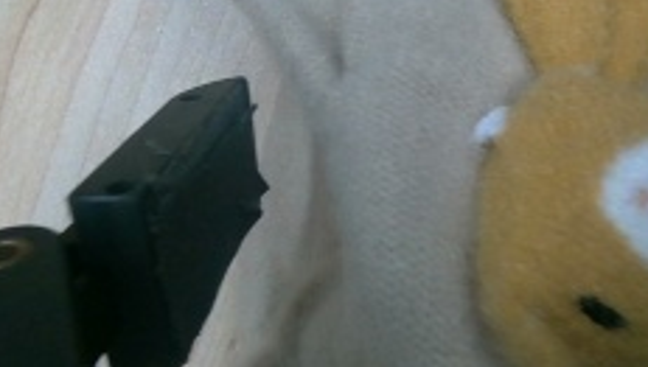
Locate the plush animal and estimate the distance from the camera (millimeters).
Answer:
(422,71), 73 millimeters

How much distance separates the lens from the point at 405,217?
0.228 ft

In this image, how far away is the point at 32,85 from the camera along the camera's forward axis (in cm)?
14.7

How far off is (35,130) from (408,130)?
0.342 ft

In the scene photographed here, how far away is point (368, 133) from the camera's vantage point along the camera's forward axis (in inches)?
2.89

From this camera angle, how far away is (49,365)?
0.055 m

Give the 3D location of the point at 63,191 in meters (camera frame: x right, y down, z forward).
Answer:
(-0.055, 0.001, 0.143)

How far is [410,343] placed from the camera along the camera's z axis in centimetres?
6.8

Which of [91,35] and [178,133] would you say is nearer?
[178,133]

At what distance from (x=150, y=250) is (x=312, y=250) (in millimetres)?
66

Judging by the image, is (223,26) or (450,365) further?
(223,26)

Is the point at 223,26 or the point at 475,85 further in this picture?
the point at 223,26

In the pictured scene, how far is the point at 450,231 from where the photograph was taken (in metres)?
0.068

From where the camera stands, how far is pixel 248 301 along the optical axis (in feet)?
0.438

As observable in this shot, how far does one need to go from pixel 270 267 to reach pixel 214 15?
0.058 m

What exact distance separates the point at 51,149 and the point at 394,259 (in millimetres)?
102

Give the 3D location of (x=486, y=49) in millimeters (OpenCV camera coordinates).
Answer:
(20, -17, 72)

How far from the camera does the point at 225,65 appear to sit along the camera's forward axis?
0.141 meters
